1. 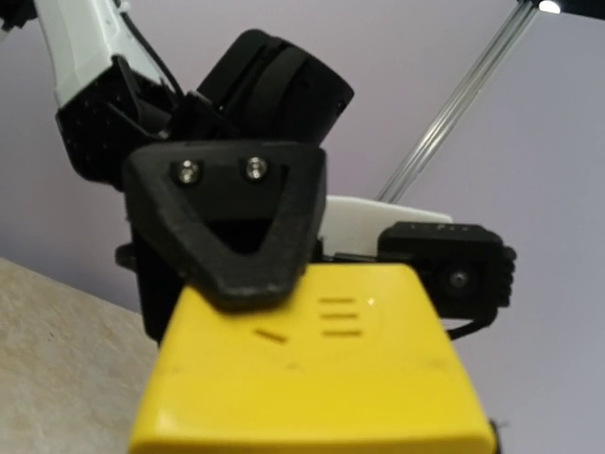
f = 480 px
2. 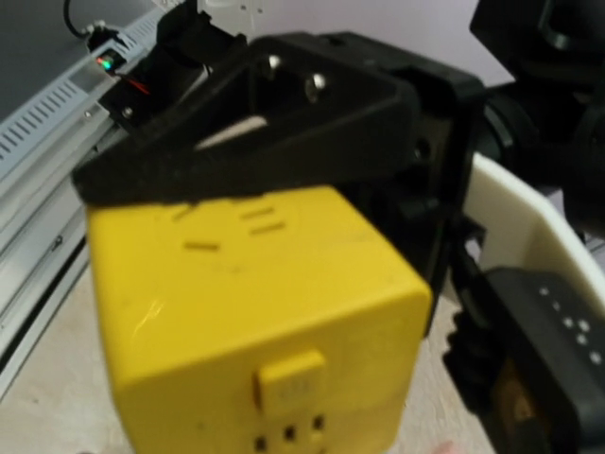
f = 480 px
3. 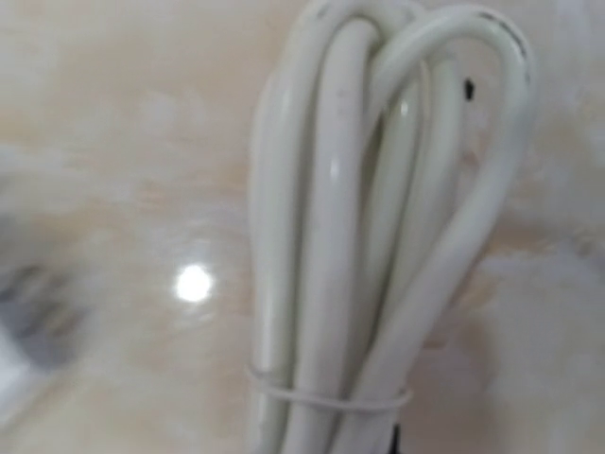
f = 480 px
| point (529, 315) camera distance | 141 millimeters |
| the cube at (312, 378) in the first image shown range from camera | 79 millimeters |
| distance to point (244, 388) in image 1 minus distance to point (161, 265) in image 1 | -63 millimeters |
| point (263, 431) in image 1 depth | 68 millimeters |
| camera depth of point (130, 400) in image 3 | 136 millimeters |
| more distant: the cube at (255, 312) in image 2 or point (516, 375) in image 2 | point (516, 375) in image 2 |
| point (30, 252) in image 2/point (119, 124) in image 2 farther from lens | point (119, 124) in image 2 |
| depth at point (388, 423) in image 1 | 71 millimeters |
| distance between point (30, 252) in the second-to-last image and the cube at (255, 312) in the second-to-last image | 372 millimeters |
